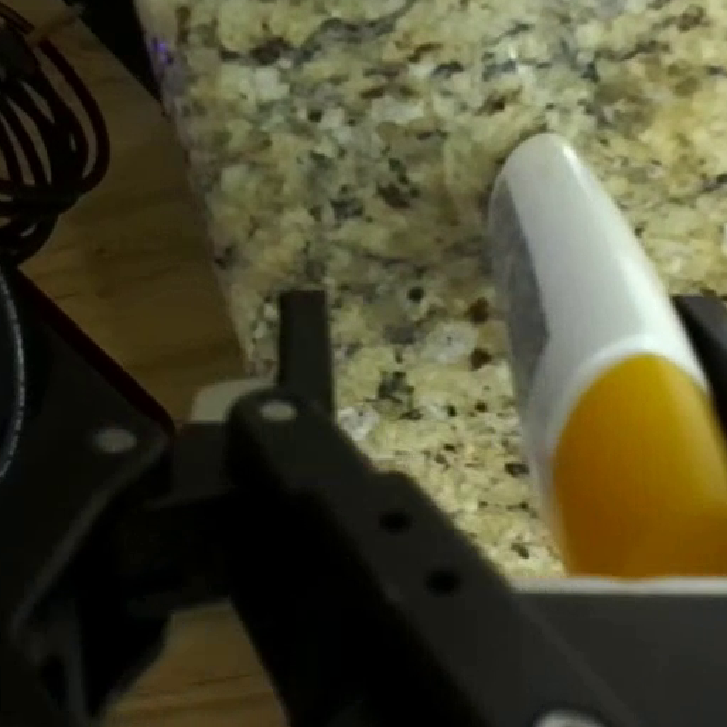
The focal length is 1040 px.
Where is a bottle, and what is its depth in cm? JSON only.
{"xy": [635, 474], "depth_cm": 13.4}
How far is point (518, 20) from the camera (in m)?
0.206
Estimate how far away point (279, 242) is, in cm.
22.8
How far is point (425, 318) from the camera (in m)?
0.236
